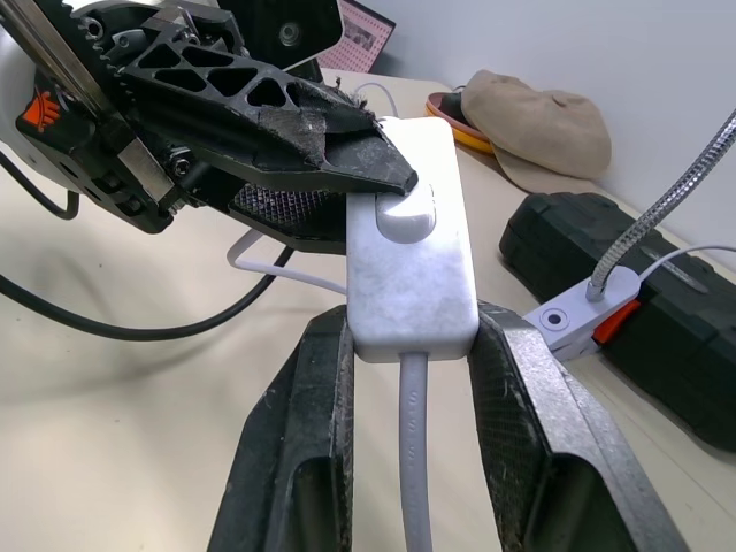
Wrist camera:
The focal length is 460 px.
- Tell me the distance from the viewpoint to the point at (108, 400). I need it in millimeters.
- About 206 millimeters
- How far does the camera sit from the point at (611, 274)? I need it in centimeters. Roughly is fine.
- About 31 centimeters
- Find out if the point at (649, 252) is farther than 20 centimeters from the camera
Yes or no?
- Yes
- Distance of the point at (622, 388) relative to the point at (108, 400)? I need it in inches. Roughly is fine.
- About 13 inches
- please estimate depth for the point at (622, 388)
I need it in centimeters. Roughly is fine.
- About 32 centimeters
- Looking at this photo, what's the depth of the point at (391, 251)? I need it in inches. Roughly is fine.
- About 4 inches
